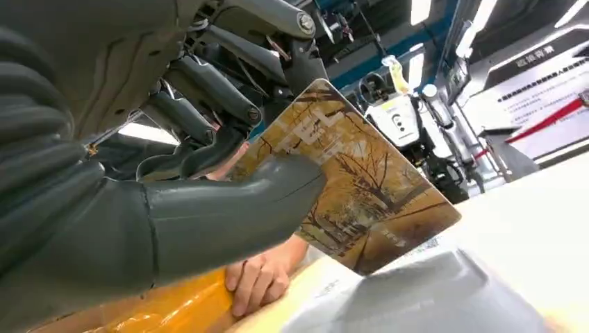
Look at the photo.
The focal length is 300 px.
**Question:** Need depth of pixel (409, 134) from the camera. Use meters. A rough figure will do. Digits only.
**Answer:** 1.48

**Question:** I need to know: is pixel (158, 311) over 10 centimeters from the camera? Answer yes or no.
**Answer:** yes

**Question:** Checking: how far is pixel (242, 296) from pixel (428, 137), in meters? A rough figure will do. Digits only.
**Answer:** 1.44

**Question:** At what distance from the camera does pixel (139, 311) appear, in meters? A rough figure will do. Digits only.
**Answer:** 0.22

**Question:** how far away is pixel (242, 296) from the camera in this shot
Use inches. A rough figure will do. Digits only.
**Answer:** 12

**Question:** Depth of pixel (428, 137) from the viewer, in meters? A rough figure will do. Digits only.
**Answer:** 1.52

